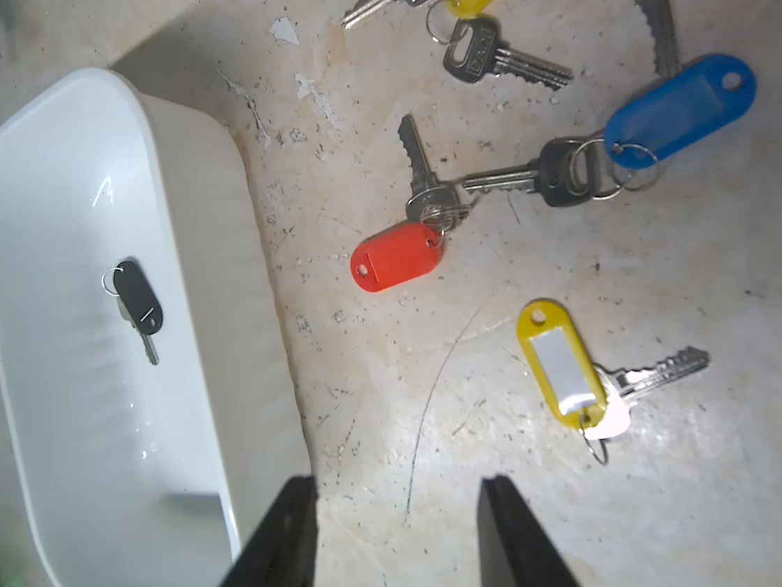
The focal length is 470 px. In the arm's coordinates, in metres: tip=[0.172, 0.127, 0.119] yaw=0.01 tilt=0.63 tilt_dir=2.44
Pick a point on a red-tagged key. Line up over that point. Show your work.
Red-tagged key: pixel (398, 255)
Spot straight below the gripper: (513, 352)
Offset right in the picture ≈ -0.051 m
Offset up in the picture ≈ 0.035 m
Picture right, in the arm's axes = (cos(yaw), sin(yaw)) = (cos(0.01), sin(0.01)) = (1.000, 0.010)
Picture up, in the arm's axes = (-sin(yaw), cos(yaw)) = (-0.010, 1.000)
Move = offset right × picture right + offset up × picture up = -0.051 × (1.000, 0.010) + 0.035 × (-0.010, 1.000) = (-0.051, 0.034) m
Goal = tip + move = (0.172, 0.127) + (-0.051, 0.034) = (0.121, 0.161) m
Length of the move = √((-0.051)² + 0.034²) = 0.061 m
Lined up before moving (within 0.02 m)? 0.061 ≥ 0.02, so no
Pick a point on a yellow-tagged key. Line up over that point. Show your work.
Yellow-tagged key: pixel (547, 337)
Spot straight below the gripper: (513, 352)
Offset right in the picture ≈ 0.014 m
Offset up in the picture ≈ 0.008 m
Picture right, in the arm's axes = (cos(yaw), sin(yaw)) = (cos(0.01), sin(0.01)) = (1.000, 0.010)
Picture up, in the arm's axes = (-sin(yaw), cos(yaw)) = (-0.010, 1.000)
Move = offset right × picture right + offset up × picture up = 0.014 × (1.000, 0.010) + 0.008 × (-0.010, 1.000) = (0.014, 0.008) m
Goal = tip + move = (0.172, 0.127) + (0.014, 0.008) = (0.186, 0.135) m
Length of the move = √(0.014² + 0.008²) = 0.016 m
Lined up before moving (within 0.02 m)? 0.016 < 0.02, so yes
